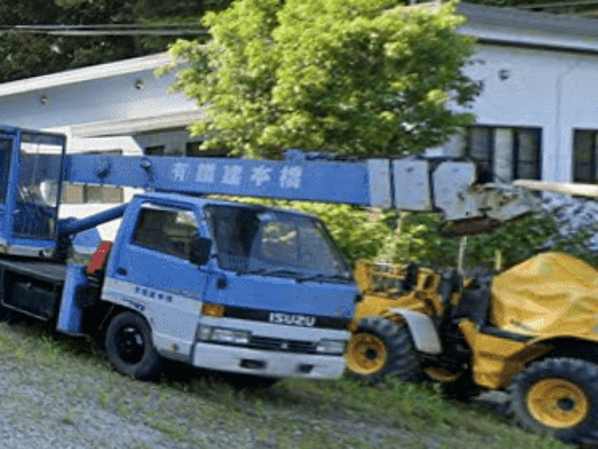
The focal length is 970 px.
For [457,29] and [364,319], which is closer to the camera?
[364,319]

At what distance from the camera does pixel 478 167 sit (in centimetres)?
882

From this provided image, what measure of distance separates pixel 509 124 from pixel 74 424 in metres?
12.0

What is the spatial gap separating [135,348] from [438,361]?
3529 mm

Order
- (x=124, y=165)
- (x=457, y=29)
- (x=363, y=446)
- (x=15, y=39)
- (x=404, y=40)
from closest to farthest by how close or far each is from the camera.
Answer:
(x=363, y=446)
(x=124, y=165)
(x=404, y=40)
(x=457, y=29)
(x=15, y=39)

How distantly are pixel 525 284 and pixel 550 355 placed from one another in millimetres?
809

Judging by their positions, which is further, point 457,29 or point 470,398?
point 457,29

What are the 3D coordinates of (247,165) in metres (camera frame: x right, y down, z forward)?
(-0.52, -0.59, 9.70)

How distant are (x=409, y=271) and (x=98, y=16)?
22381mm

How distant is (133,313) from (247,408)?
1521mm

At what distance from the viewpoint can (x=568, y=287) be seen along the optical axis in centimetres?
1028

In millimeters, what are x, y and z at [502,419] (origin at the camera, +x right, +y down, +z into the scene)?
(2162, 2097, 10802)

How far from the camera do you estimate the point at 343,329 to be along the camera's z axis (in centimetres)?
934

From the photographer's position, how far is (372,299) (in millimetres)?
11282

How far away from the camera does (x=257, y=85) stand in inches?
557

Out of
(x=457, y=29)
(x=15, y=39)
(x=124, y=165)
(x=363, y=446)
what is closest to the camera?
(x=363, y=446)

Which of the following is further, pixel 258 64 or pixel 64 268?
pixel 258 64

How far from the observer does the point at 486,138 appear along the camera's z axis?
17458 millimetres

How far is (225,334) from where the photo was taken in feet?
29.0

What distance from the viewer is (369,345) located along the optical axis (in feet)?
36.2

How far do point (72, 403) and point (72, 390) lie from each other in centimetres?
44

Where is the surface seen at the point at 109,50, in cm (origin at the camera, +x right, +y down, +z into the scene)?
(-612, -563, 3085)

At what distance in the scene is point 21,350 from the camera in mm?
9845
